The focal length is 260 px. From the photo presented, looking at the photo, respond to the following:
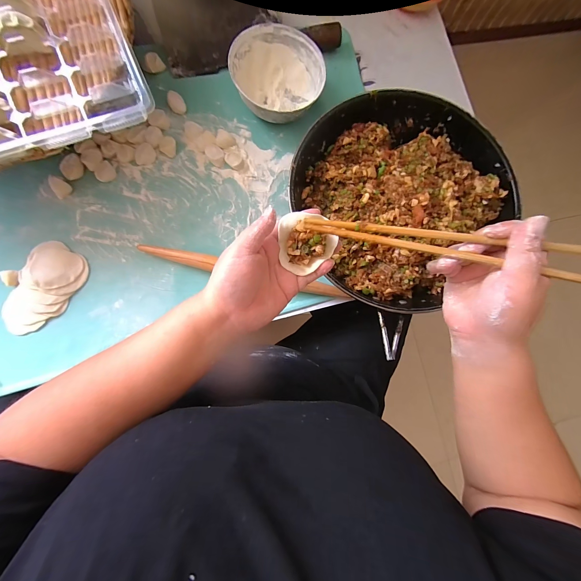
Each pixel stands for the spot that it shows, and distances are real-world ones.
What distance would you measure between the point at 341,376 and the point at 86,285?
40.8 cm

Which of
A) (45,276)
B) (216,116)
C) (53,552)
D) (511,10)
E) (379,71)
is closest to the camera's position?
(53,552)

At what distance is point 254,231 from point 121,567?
0.215 m

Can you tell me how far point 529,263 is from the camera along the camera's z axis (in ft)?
0.649

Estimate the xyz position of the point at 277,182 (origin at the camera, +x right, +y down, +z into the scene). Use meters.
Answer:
(-0.022, -0.178, 0.427)

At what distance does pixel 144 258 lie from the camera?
0.391 m

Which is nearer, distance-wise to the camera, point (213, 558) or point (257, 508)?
point (213, 558)

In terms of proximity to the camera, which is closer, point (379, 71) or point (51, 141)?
point (51, 141)

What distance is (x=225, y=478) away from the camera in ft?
0.516

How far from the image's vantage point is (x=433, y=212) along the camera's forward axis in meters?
0.355

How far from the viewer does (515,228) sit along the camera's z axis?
20.7 centimetres

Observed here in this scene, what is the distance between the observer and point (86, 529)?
0.441ft

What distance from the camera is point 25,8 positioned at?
27.5 centimetres

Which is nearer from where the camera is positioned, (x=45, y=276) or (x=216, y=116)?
(x=45, y=276)

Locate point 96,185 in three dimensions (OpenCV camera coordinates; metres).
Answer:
(-0.299, -0.163, 0.399)

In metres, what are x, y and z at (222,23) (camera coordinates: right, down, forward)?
(-0.113, -0.444, 0.428)

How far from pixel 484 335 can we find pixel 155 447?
273mm

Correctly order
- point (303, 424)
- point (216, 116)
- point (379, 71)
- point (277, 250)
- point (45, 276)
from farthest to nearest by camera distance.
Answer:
point (379, 71) → point (216, 116) → point (45, 276) → point (277, 250) → point (303, 424)

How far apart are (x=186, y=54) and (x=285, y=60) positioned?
0.168m

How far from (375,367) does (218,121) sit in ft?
1.611

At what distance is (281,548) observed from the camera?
0.141 m

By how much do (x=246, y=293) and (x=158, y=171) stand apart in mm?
321

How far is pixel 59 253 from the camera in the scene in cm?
37.5
